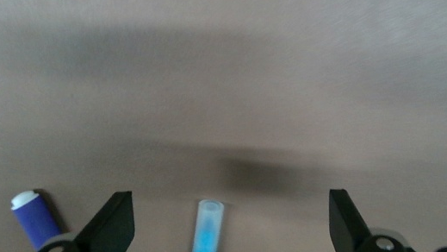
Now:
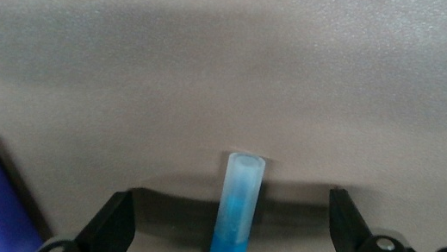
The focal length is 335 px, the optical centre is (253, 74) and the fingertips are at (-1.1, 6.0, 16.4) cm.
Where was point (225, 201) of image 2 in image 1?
[198, 234]
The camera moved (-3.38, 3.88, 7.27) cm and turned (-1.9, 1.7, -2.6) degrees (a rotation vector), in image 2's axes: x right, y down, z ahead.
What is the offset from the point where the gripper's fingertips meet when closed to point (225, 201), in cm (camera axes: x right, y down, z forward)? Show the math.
Match in image 1: (198, 234)
Lens distortion: small
With the camera's turn undone = (198, 234) rotated by (1.9, -1.7, 2.6) degrees = (182, 219)
Parallax in x = 182 − 225 = -43 px
Pixels from centre = 182 − 253 = -71 px
Depth = (focal length × move right − pixels from centre × move ahead) ÷ parallax = (335 × (-3.38) − (-71) × 7.27) ÷ (-43) = (-1132.3 − (-516.17)) ÷ (-43) = -616.13 ÷ (-43) = 14.3 cm
Right of the camera = (x − centre x) × depth ÷ focal length = (225 − 253) × 14.3 ÷ 335 = -1.2 cm
Down from the camera = (y − centre y) × depth ÷ focal length = (201 − 74) × 14.3 ÷ 335 = 5.4 cm
Offset = (right, down, depth) − fingertips = (-1.2, 5.4, 14.3) − (-1.1, 6.0, 16.4) = (-0.1, -0.6, -2.1) cm
Between the fingers? yes
